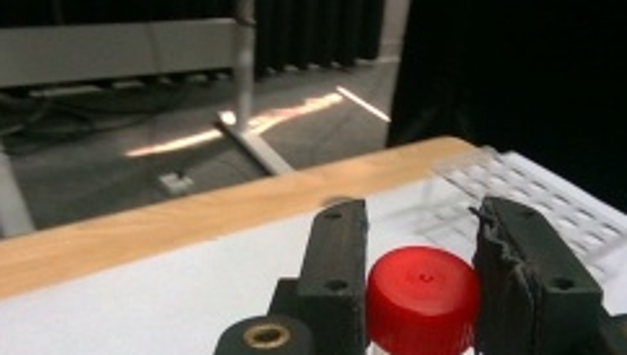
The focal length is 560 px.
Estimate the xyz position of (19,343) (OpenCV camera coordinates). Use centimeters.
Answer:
(-18.2, 10.4, 36.1)

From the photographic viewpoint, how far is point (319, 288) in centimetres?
7.6

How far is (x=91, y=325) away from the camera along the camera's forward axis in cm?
38.0

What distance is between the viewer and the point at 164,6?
2.063m

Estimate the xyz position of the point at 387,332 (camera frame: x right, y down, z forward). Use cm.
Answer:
(1.2, 2.6, 9.0)

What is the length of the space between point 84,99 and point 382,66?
137.3 cm

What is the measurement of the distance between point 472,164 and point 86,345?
0.329 meters

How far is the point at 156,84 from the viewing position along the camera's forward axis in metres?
2.315

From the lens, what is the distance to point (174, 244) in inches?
19.46

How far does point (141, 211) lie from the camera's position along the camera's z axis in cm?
53.4

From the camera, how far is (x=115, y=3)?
6.412 feet

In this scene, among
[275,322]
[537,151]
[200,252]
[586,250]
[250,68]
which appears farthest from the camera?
[250,68]

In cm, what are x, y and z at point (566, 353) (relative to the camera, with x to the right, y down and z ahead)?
(3.4, 2.4, 7.1)

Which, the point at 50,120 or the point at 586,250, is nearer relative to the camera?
the point at 586,250

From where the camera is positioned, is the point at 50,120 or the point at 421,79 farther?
the point at 50,120

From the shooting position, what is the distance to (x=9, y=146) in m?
1.797

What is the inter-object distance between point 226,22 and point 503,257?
1846mm

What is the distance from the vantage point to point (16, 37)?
157.6cm

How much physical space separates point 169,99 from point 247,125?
1.321ft

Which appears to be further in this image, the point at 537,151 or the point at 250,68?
the point at 250,68

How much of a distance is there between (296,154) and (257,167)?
168mm

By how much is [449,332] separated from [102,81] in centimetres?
228.8

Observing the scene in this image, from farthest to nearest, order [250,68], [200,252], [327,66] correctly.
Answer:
[327,66] > [250,68] > [200,252]
